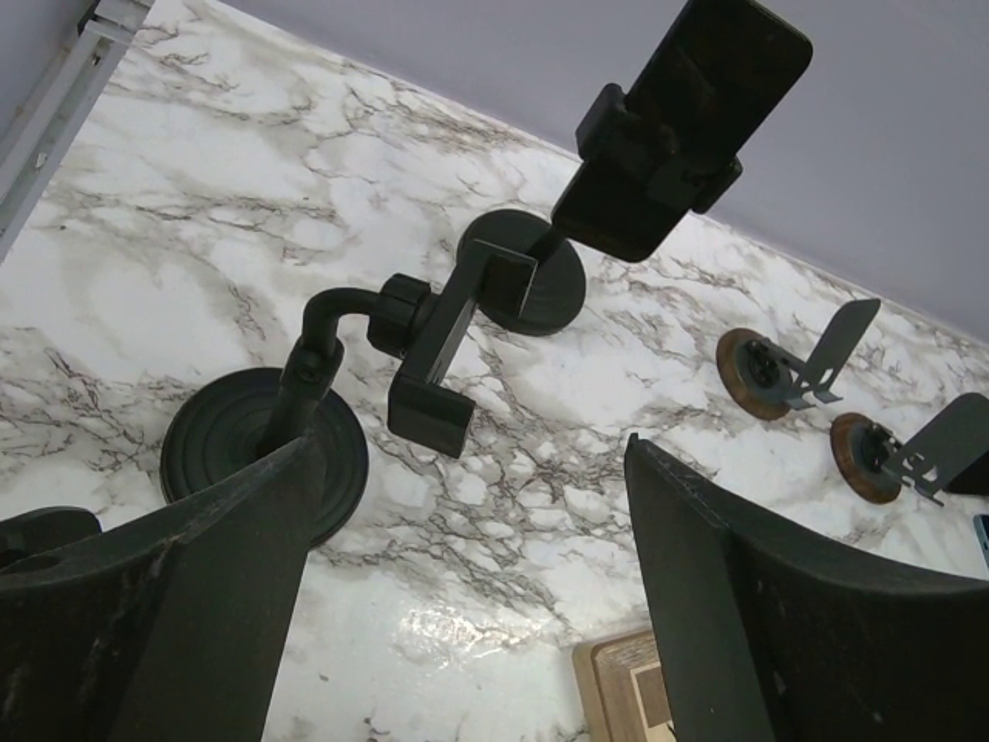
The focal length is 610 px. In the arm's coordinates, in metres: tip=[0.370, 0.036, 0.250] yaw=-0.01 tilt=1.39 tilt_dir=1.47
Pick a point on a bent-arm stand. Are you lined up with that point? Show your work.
Bent-arm stand: pixel (419, 331)
Going straight down, the gripper lands at: (304, 593)
Offset right in the image ~ -0.009 m (as if seen from straight overhead; perspective puts the point's pixel right of the landing spot)
Offset up in the image ~ 0.045 m
Image right, in the arm's axes = (cos(yaw), sin(yaw)) = (cos(-0.01), sin(-0.01)) = (1.000, -0.010)
Image up, in the arm's axes = (-sin(yaw), cos(yaw)) = (0.010, 1.000)
Move = offset right * image right + offset up * image up = -0.009 * (1.000, -0.010) + 0.045 * (0.010, 1.000) = (-0.009, 0.045) m
New position = tip + move = (0.370, 0.036) + (-0.009, 0.045) = (0.361, 0.081) m
Length of the move = sqrt((-0.009)**2 + 0.045**2) = 0.046 m
Lined up (within 0.02 m)? 0.046 >= 0.02, so no
